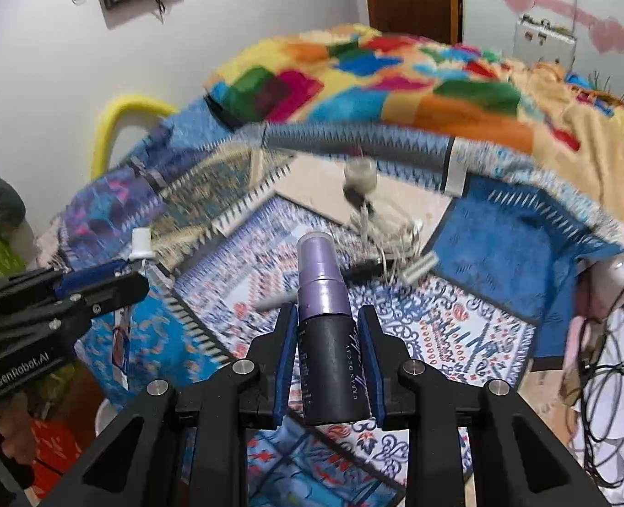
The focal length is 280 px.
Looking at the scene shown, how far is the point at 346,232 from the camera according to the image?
11.18 inches

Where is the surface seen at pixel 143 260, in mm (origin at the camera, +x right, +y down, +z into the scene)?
(-101, 5, 149)

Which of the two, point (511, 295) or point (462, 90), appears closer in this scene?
point (511, 295)

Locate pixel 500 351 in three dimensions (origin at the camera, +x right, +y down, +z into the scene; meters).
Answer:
(0.150, 0.081, 0.181)

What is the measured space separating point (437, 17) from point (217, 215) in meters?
2.527

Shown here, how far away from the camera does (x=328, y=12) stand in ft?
5.272

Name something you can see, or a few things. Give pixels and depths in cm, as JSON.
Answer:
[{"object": "purple spray bottle", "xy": [330, 322], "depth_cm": 9.7}]

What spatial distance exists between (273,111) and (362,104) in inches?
9.60

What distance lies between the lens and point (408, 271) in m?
0.221

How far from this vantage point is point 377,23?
6.286 ft

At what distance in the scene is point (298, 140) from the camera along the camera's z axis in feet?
1.644

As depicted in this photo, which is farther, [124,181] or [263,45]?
[263,45]

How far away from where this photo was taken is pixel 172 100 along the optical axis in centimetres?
107.6

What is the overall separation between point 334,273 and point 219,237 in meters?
0.233

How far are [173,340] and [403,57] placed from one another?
749mm

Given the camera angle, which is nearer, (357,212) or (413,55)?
(357,212)

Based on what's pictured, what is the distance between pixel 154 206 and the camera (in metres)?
0.393

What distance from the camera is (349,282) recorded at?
0.809 feet
